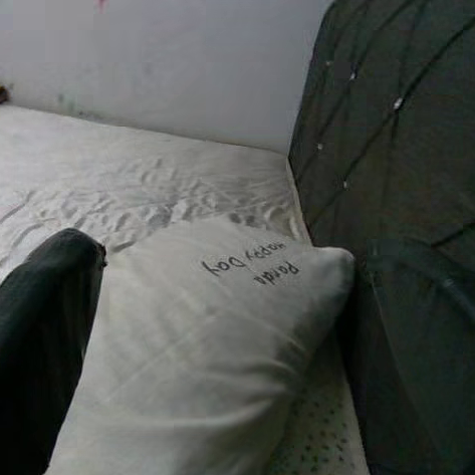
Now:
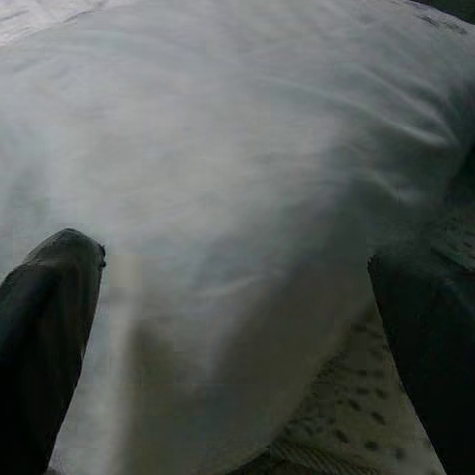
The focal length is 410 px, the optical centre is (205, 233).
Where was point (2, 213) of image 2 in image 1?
out of view
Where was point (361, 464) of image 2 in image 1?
out of view
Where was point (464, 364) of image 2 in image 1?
on the gripper
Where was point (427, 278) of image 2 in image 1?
on the gripper
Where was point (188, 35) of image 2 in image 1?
hidden
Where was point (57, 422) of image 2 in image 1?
on the gripper
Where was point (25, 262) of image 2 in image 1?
on the gripper
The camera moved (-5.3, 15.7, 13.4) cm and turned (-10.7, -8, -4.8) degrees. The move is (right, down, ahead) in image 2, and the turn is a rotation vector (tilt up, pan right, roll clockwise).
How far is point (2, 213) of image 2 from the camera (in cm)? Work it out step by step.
In image 1: out of view, so can't triangulate
Depth by eye ≈ 17.1 cm
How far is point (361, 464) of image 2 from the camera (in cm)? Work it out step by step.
In image 1: out of view, so can't triangulate
Depth by eye ≈ 23.1 cm
